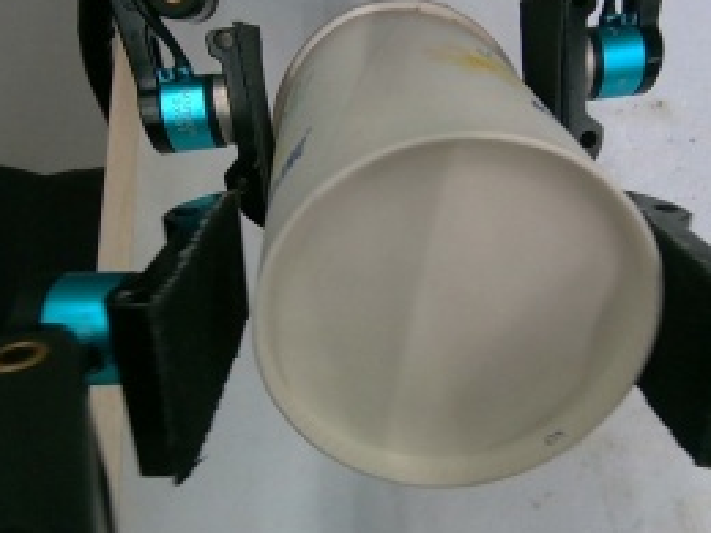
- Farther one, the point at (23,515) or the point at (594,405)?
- The point at (594,405)
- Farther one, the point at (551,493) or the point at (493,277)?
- The point at (551,493)
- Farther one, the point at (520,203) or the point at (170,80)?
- The point at (170,80)
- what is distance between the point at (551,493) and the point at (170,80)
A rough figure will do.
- Approximately 151 mm
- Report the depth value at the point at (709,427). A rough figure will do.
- Approximately 77 mm
